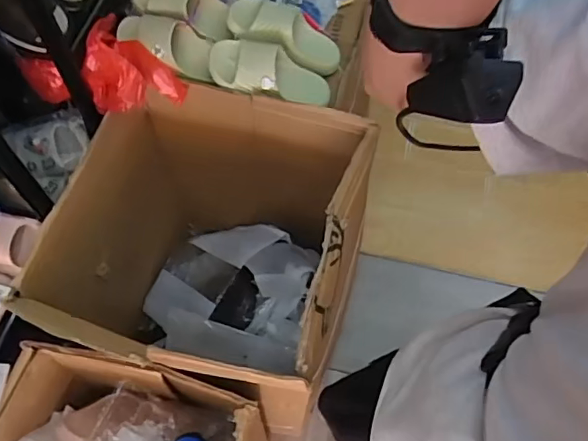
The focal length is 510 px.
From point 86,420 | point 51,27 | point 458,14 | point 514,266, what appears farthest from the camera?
point 514,266

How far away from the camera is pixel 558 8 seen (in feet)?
1.03

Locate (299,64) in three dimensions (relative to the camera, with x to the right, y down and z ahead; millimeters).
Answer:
(11, -311, 1035)

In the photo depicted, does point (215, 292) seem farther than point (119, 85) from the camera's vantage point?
Yes

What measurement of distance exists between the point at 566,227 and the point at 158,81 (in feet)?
4.45

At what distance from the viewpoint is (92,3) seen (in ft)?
3.21

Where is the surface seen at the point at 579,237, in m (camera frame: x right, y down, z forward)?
(0.928, 0.055, 1.655)

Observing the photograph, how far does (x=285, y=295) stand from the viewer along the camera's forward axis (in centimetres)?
115.5

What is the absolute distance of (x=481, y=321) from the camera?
56.4 cm

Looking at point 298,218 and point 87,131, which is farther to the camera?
point 298,218

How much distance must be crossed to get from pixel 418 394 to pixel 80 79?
2.606 ft

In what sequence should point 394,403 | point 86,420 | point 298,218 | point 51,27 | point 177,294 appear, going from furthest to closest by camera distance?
point 298,218 > point 177,294 > point 86,420 > point 51,27 > point 394,403

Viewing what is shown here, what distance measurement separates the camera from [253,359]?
104.7 cm

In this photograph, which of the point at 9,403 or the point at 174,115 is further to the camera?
the point at 174,115

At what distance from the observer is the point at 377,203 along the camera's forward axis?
5.949 ft

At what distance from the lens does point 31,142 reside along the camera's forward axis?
102.3 centimetres

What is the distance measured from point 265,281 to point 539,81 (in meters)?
0.87

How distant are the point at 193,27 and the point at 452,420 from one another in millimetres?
839

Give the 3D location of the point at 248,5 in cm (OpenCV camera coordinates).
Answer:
(-8.7, -41.0, 100.0)

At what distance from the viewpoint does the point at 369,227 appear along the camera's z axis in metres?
1.77

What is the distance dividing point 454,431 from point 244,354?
2.137 feet

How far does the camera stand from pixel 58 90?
97.3cm

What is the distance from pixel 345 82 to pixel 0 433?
903mm
